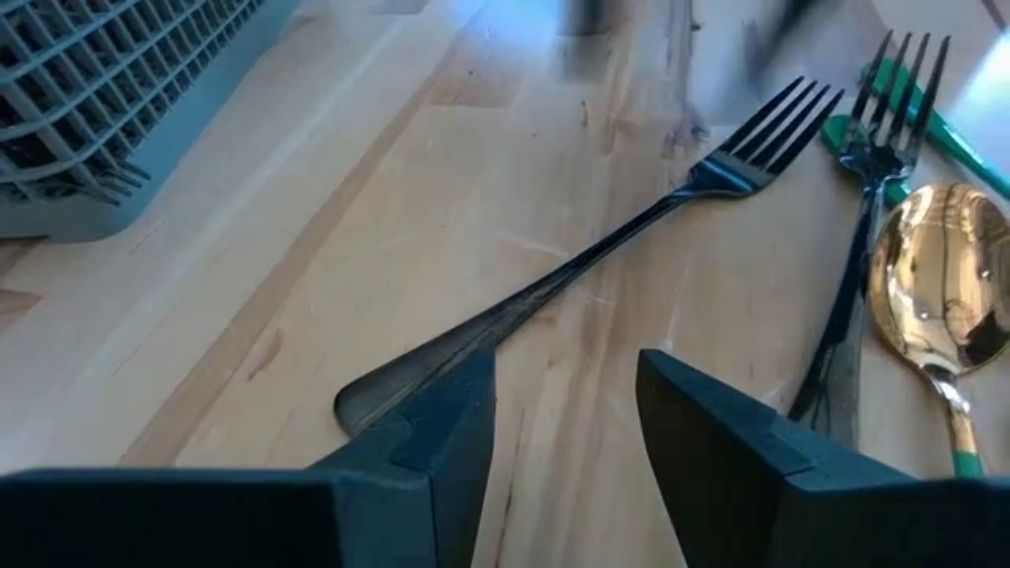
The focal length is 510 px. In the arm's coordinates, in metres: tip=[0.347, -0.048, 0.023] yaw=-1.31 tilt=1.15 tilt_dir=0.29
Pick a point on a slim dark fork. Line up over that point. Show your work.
Slim dark fork: pixel (729, 174)
Where the gripper would land: (555, 438)
Offset right in the picture ~ 0.069 m
Offset up in the picture ~ 0.095 m
Picture right, in the arm's axes = (cos(yaw), sin(yaw)) = (cos(-1.31), sin(-1.31)) = (0.258, -0.966)
Picture up, in the arm's axes = (-sin(yaw), cos(yaw)) = (0.966, 0.258)
Move = offset right * picture right + offset up * picture up = 0.069 * (0.258, -0.966) + 0.095 * (0.966, 0.258) = (0.110, -0.042) m
Goal = tip + move = (0.347, -0.048) + (0.110, -0.042) = (0.457, -0.090) m
Length of the move = sqrt(0.110**2 + (-0.042)**2) = 0.118 m
Lined up already (within 0.02 m)? 0.118 >= 0.02, so no
